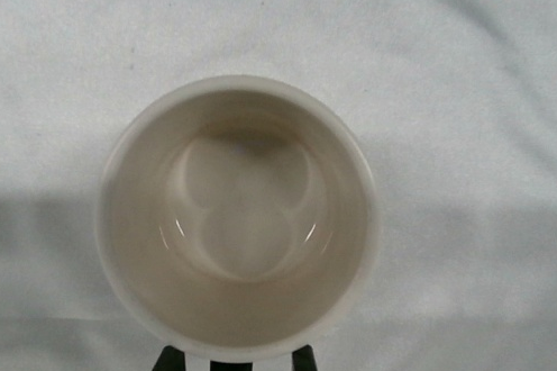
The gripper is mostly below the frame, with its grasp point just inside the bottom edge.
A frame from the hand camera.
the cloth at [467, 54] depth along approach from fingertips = 73mm
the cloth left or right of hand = right
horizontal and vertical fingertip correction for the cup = left 3mm / up 49mm
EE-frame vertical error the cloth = up 131mm
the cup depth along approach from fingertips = 64mm
